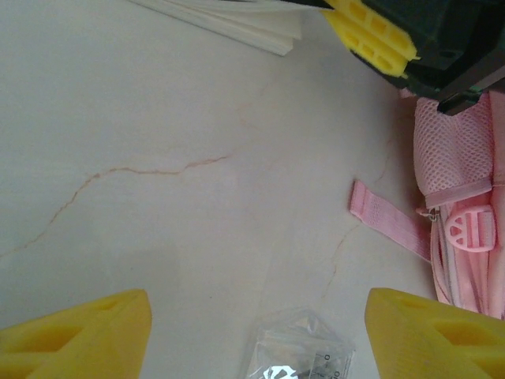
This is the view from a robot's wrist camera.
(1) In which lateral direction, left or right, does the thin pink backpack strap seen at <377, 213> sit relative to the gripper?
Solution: right
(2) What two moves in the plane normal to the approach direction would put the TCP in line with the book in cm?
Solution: 0.5cm to the right, 7.7cm up
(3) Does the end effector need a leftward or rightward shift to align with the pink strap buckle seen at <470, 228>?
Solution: right
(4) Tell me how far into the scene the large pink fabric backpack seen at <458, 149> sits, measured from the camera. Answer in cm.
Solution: 22.5cm
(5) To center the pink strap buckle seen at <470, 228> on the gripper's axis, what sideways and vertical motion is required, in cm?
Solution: 15.3cm to the right, 5.2cm down
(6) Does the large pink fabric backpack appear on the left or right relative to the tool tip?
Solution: right
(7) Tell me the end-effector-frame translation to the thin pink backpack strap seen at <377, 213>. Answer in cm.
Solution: 9.2cm to the right, 5.1cm down, 13.6cm forward
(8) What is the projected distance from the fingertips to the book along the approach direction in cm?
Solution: 14.8cm
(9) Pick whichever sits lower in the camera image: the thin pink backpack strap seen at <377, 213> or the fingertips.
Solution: the fingertips
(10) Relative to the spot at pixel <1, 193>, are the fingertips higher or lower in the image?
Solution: lower
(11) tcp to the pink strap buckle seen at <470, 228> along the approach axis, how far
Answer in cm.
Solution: 11.8cm
